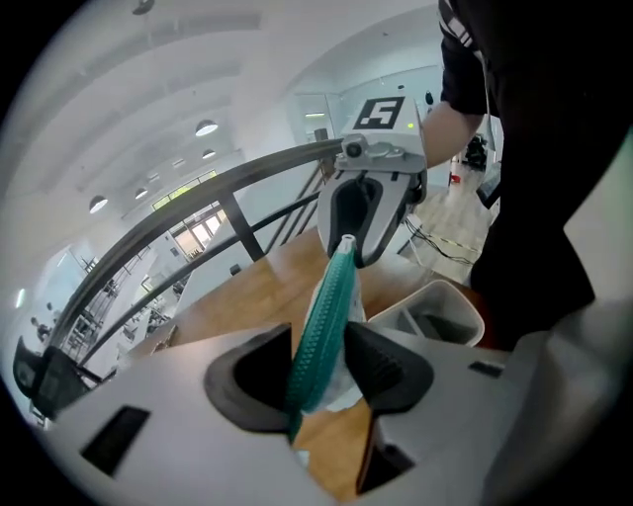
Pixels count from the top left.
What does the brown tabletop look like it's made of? It looks like it's made of wood.
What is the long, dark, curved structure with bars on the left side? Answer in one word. Railing
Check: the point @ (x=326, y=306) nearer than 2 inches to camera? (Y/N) N.
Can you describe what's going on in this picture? Two grippers are holding a long teal item over a brown surface, one at the near end and one at the far end. A person in dark clothing stands at the right with an arm reaching to the far gripper. Behind them is a bright, white-walled room with a dark railing and ceiling lights.
